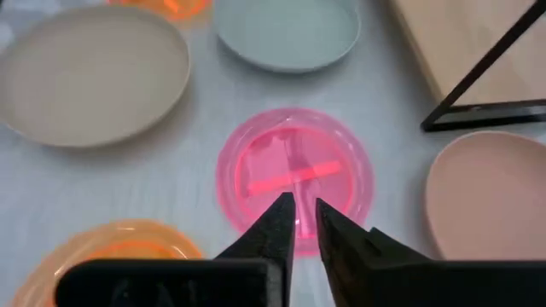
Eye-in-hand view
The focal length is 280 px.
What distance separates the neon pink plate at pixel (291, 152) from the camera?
About 11.4 in from the camera.

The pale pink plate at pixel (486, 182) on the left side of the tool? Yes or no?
No

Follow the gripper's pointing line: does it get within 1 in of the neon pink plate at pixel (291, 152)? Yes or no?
No

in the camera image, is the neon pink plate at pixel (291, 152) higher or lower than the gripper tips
In the camera image, the neon pink plate at pixel (291, 152) appears higher than the gripper tips.

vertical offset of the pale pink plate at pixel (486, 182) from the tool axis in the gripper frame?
It's 2.9 in down.

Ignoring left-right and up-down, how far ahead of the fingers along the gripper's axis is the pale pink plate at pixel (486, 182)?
Estimated 6.5 in.

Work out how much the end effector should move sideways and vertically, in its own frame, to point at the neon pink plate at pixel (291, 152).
Move 0.3 in right and 1.7 in down.

